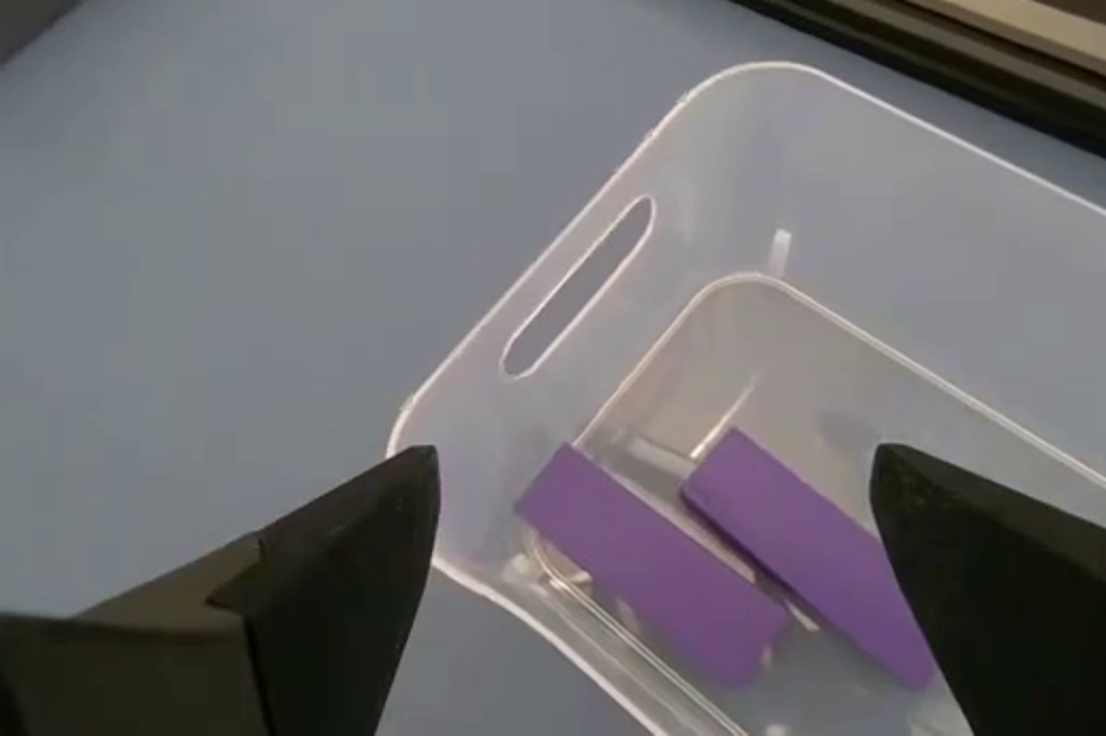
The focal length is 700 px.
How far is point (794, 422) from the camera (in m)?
0.213
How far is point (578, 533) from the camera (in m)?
0.187
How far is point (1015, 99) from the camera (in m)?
0.239
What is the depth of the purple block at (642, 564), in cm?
18.0
